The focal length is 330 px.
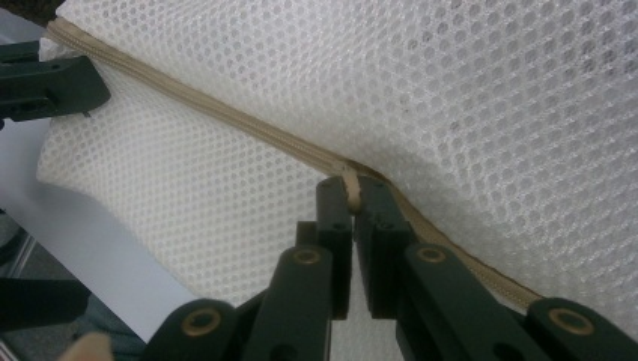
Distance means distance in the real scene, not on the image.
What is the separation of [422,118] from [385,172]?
0.076ft

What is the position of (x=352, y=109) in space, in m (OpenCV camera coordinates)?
(0.012, -0.025, 0.113)

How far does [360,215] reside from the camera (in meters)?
0.088

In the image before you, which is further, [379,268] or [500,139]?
[500,139]

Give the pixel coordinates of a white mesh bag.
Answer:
(468, 98)

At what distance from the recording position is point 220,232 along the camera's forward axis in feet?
0.438

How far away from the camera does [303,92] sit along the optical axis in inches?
4.66

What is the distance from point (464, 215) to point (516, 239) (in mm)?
16

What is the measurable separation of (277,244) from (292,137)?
0.042 meters

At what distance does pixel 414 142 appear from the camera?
0.108m

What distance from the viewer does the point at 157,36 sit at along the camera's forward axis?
12.6cm

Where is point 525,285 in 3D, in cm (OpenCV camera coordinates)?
(6.1, 3.1, 9.5)

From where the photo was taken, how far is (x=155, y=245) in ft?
0.465

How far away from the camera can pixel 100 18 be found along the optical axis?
128 mm

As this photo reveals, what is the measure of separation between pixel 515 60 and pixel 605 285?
7.6 cm

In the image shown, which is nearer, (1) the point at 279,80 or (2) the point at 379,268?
(2) the point at 379,268

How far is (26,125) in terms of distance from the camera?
0.250 m
